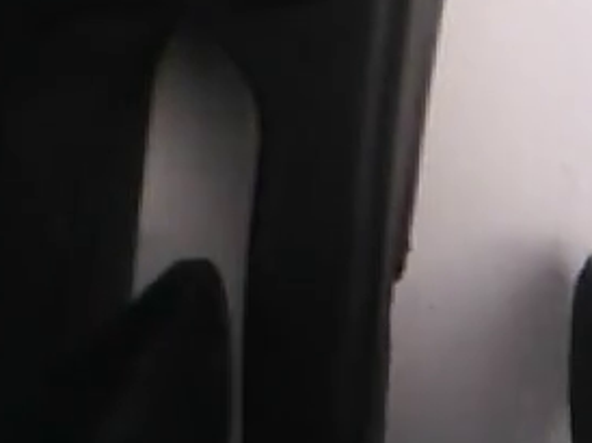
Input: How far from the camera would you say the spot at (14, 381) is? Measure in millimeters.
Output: About 115 mm.
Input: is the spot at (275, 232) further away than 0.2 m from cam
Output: nope
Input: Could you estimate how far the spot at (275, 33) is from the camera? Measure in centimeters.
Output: I'd estimate 9.2 cm.
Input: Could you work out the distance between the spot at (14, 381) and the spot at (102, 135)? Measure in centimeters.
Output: It's about 2.8 cm.
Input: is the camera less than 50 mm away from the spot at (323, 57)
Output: nope
